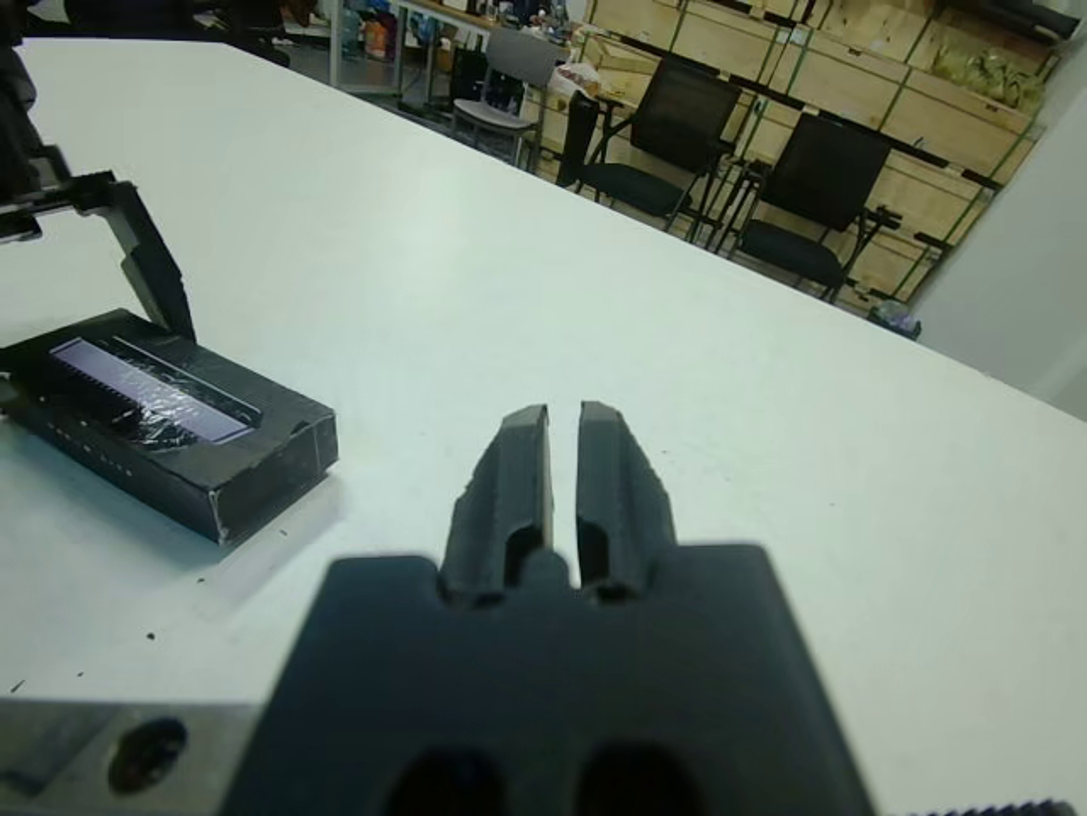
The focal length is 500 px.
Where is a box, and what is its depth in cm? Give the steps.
Pixel: (191, 432)
Opposite edges: (14, 346), (304, 491)
Size in pixels = sqrt((304 - 14)^2 + (491 - 346)^2) = 324 px
Physical size ≈ 11.7 cm
Depth = focal length * physical size / size in pixels = 500 * 11.7 / 324 = 18.1 cm
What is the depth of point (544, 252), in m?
0.471
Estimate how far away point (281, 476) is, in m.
0.186
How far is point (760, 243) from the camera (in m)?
2.536
